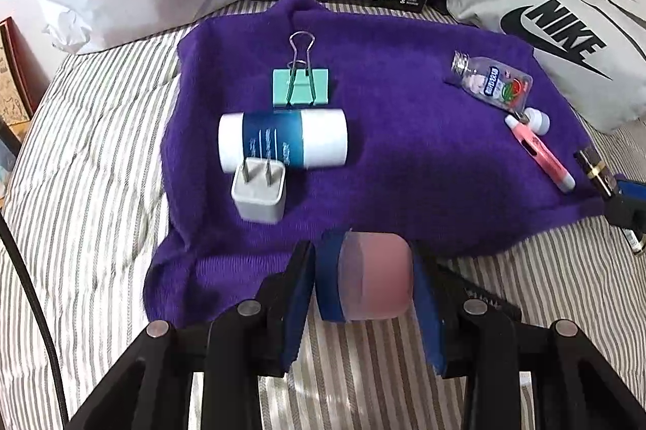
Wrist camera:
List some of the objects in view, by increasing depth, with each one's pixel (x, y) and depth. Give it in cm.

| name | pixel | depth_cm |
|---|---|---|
| white charger plug | [258, 188] | 15.6 |
| teal binder clip | [299, 84] | 21.9 |
| pink and white tube | [545, 159] | 23.9 |
| clear plastic candy bottle | [501, 85] | 25.2 |

